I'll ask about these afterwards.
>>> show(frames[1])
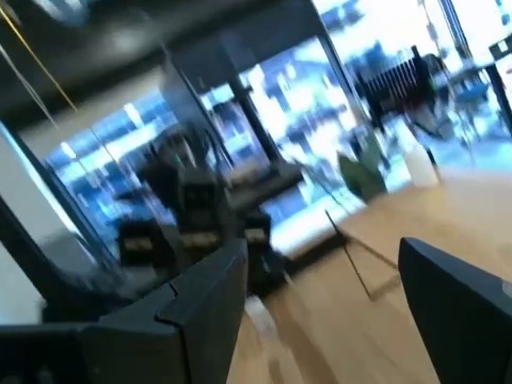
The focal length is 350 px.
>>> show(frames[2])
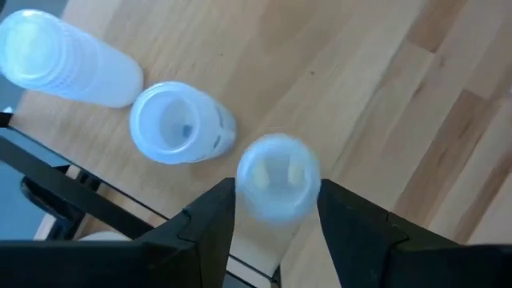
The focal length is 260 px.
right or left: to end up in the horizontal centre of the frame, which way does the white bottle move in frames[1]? left
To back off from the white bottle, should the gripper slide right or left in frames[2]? right
